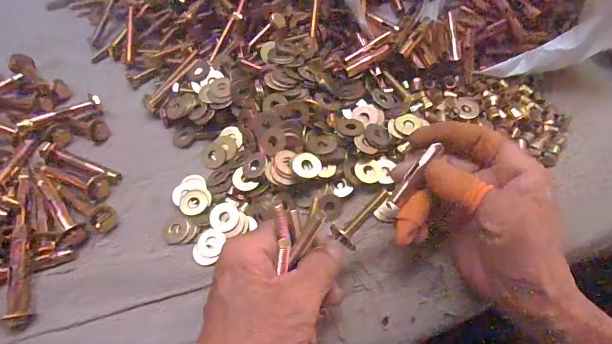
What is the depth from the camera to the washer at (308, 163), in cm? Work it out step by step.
Edges: (291, 165), (322, 165)
Physical size across the view ≈ 2.2 cm
Apparent size = 322 − 291 = 31 px
Focal length ≈ 360 px
Depth = focal length × physical size / apparent size = 360 × 2.2 / 31 = 25.5 cm
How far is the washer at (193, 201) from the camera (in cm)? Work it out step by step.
Edges: (179, 202), (210, 202)
Physical size across the view ≈ 2.4 cm
Apparent size = 210 − 179 = 31 px
Depth = focal length × physical size / apparent size = 360 × 2.4 / 31 = 27.9 cm
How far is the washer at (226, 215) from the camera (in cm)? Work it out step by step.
Edges: (224, 202), (224, 232)
Physical size across the view ≈ 2.2 cm
Apparent size = 232 − 202 = 30 px
Depth = focal length × physical size / apparent size = 360 × 2.2 / 30 = 26.4 cm
